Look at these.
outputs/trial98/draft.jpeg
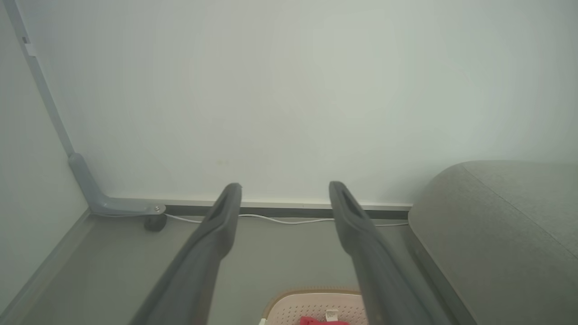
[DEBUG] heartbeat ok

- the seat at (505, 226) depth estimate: 15.3in
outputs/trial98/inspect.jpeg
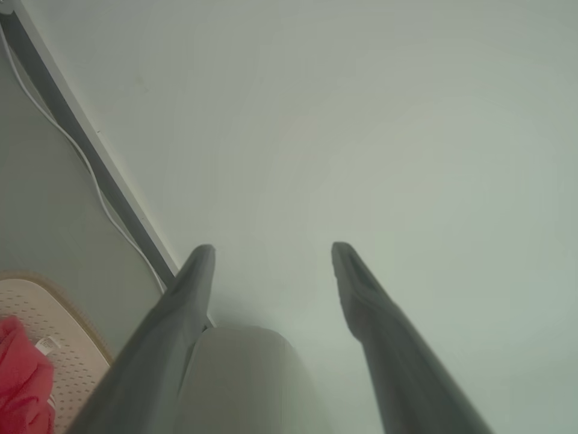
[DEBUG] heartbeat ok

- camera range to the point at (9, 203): 17.3in
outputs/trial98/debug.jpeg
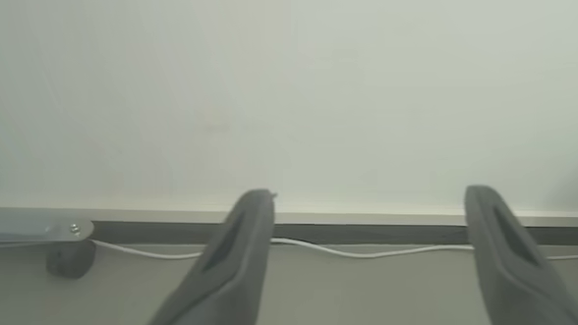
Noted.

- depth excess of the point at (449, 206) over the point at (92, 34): 7.0in
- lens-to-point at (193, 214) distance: 29.1in
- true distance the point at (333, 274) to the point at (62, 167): 15.6in
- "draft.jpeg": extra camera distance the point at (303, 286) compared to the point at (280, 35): 4.0in
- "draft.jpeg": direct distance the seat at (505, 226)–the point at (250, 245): 22.9in
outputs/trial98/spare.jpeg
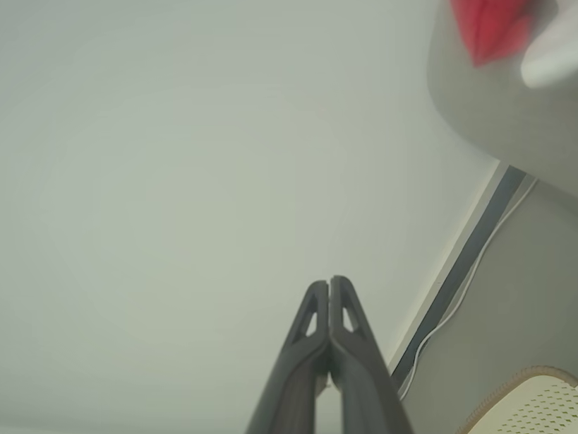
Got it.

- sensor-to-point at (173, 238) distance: 25.0in
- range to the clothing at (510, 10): 7.9in
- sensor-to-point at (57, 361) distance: 29.0in
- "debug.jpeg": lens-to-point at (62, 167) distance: 27.2in
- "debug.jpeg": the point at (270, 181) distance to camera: 27.9in
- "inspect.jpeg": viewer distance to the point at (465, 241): 25.0in
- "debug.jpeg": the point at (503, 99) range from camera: 24.0in
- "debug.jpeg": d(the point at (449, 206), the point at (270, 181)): 11.2in
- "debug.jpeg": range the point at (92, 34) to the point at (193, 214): 11.4in
